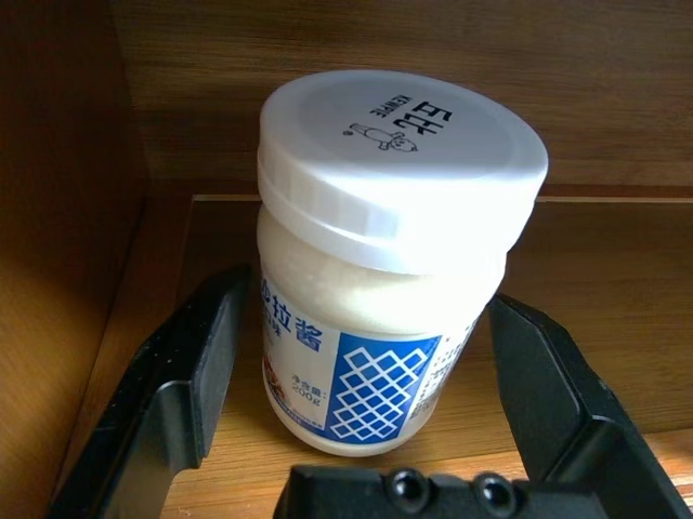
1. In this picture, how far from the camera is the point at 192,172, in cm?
~19.8 centimeters
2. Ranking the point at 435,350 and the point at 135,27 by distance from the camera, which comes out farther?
the point at 135,27
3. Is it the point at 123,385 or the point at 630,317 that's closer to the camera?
the point at 123,385
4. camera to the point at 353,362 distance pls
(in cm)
~8.9 centimeters
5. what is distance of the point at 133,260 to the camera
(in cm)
~16.3 centimeters
